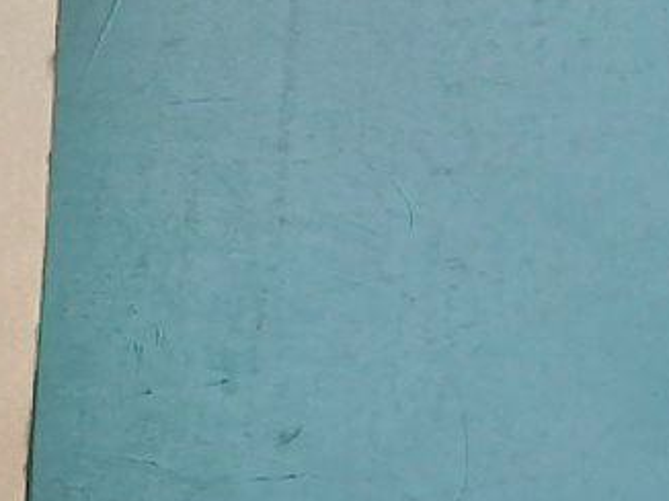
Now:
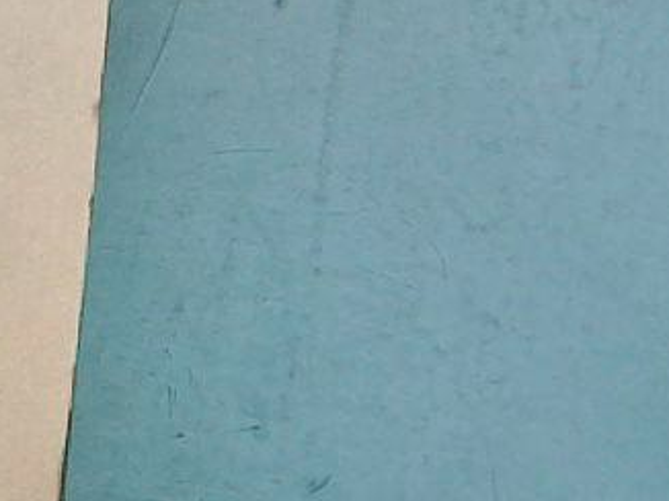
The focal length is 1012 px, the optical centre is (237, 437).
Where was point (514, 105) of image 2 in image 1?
[477, 45]
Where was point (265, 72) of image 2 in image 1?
[224, 19]
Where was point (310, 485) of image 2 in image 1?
[281, 437]
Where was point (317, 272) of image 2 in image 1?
[282, 221]
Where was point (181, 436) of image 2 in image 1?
[149, 392]
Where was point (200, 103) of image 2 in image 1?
[158, 53]
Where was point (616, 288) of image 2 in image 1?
[585, 227]
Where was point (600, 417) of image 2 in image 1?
[570, 358]
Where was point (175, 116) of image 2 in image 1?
[133, 67]
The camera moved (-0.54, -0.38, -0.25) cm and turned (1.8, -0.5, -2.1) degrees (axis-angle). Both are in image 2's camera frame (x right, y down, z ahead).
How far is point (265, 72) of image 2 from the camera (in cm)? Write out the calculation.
In image 1: (224, 19)
Lens distortion: small
With the camera's turn undone = (224, 19) rotated by (-1.8, 0.5, 2.1) degrees = (247, 56)
Shift in x = 247 - 265 = -18 px
Pixels from centre = 247 - 237 = 10 px
Depth = (focal length * move right - pixels from centre * move ahead) / shift = (1012 * (-0.54) - 10 * (-0.25)) / (-18) = (-546.48 - (-2.5)) / (-18) = -543.98 / (-18) = 30.2 cm
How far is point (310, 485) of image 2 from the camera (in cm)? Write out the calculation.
In image 1: (281, 437)
Lens distortion: small
With the camera's turn undone = (281, 437) rotated by (-1.8, 0.5, 2.1) degrees = (289, 471)
Shift in x = 289 - 310 = -21 px
Pixels from centre = 289 - 237 = 52 px
Depth = (focal length * move right - pixels from centre * move ahead) / shift = (1012 * (-0.54) - 52 * (-0.25)) / (-21) = (-546.48 - (-13)) / (-21) = -533.48 / (-21) = 25.4 cm
